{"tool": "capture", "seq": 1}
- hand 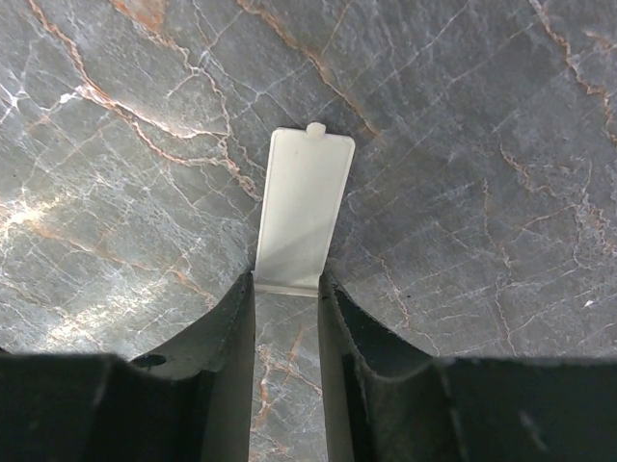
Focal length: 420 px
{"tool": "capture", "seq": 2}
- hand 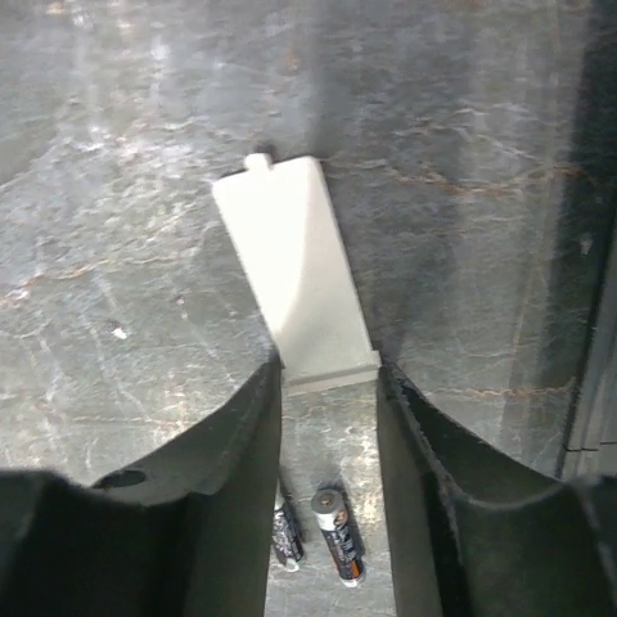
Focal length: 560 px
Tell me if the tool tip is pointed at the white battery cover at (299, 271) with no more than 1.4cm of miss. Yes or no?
no
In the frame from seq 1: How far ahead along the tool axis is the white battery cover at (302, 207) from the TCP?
Close to 0.8cm.
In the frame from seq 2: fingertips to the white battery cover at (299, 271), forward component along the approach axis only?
Around 1.0cm forward.
